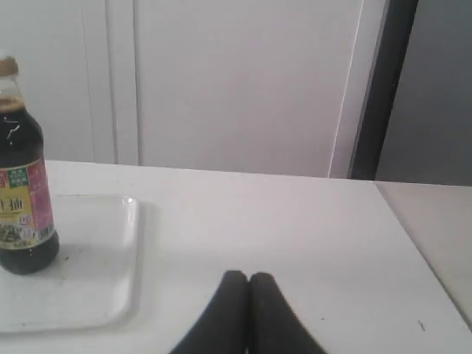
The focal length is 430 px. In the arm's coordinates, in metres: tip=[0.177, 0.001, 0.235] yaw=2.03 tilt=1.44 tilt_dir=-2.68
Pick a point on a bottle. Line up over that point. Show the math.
Bottle: pixel (6, 134)
Going straight down, the gripper lands: below the picture
Offset right in the picture ≈ -0.225 m
Offset up in the picture ≈ 0.300 m
Picture right, in the arm's axes = (cos(yaw), sin(yaw)) = (cos(2.03), sin(2.03)) = (-0.443, 0.896)
Picture up, in the arm's axes = (-sin(yaw), cos(yaw)) = (-0.896, -0.443)
Move = offset right × picture right + offset up × picture up = -0.225 × (-0.443, 0.896) + 0.300 × (-0.896, -0.443) = (-0.169, -0.335) m
Goal = tip + move = (0.177, 0.001) + (-0.169, -0.335) = (0.008, -0.334) m
Length of the move = √((-0.169)² + (-0.335)²) = 0.375 m
Lined up already (within 0.02 m)? 0.375 ≥ 0.02, so no
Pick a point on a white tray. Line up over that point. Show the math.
White tray: pixel (84, 290)
Going straight down, the gripper lands: below the picture
Offset right in the picture ≈ -0.167 m
Offset up in the picture ≈ 0.276 m
Picture right, in the arm's axes = (cos(yaw), sin(yaw)) = (cos(2.03), sin(2.03)) = (-0.443, 0.896)
Picture up, in the arm's axes = (-sin(yaw), cos(yaw)) = (-0.896, -0.443)
Move = offset right × picture right + offset up × picture up = -0.167 × (-0.443, 0.896) + 0.276 × (-0.896, -0.443) = (-0.173, -0.272) m
Goal = tip + move = (0.177, 0.001) + (-0.173, -0.272) = (0.004, -0.271) m
Length of the move = √((-0.173)² + (-0.272)²) = 0.322 m
Lined up already (within 0.02 m)? 0.322 ≥ 0.02, so no
